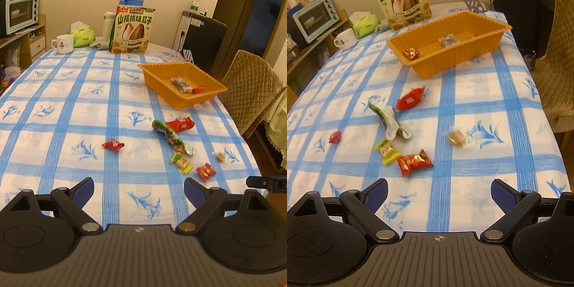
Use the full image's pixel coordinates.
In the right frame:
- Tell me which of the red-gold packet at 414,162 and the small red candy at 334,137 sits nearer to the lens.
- the red-gold packet
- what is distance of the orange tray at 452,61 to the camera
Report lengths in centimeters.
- 39.5 cm
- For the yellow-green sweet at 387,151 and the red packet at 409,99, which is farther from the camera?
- the red packet
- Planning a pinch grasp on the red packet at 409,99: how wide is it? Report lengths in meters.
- 0.030 m
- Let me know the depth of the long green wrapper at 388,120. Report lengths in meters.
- 0.312 m
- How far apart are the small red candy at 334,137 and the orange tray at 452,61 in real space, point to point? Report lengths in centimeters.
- 30.7 cm
